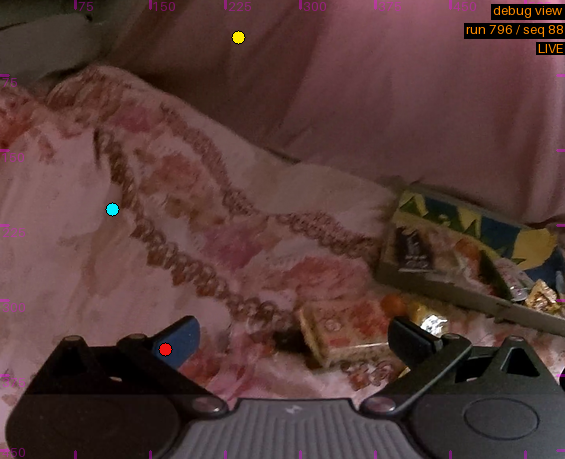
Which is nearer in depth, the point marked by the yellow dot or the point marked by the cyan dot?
the point marked by the cyan dot
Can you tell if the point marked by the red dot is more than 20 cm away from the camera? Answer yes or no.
no
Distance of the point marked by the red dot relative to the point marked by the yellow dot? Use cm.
77.6 cm
